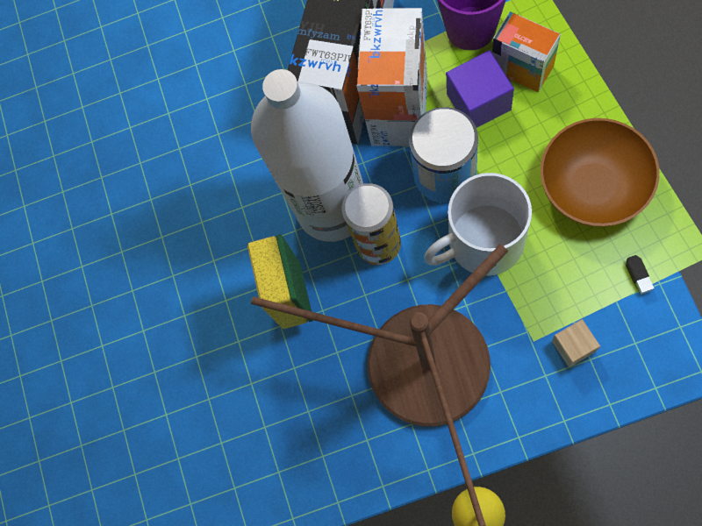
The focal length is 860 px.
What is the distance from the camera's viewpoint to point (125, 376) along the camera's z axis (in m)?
1.01

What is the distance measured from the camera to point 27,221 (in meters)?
1.08

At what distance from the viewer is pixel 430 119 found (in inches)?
36.53

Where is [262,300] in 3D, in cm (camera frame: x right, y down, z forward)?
(-8.7, 3.7, 84.9)

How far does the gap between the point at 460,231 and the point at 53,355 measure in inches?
19.78

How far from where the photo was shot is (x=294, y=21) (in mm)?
1109

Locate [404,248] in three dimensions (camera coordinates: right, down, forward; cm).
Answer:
(6.2, -1.7, 100.8)

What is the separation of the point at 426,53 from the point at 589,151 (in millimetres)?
236

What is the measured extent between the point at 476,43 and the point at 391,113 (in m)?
0.17

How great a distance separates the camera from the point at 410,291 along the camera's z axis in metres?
0.99

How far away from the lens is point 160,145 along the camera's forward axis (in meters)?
1.08

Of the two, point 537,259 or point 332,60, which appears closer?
point 332,60

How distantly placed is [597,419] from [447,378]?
0.545 feet

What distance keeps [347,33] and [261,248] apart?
0.833 ft

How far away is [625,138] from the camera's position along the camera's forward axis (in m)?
0.98

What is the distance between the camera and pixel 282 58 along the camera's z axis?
1.10 metres

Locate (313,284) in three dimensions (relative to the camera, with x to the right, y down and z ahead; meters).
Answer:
(-0.044, 0.025, 1.009)

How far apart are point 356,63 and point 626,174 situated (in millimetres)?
335

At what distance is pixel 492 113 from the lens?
1.02 meters

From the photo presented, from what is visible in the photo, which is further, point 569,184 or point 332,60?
point 569,184
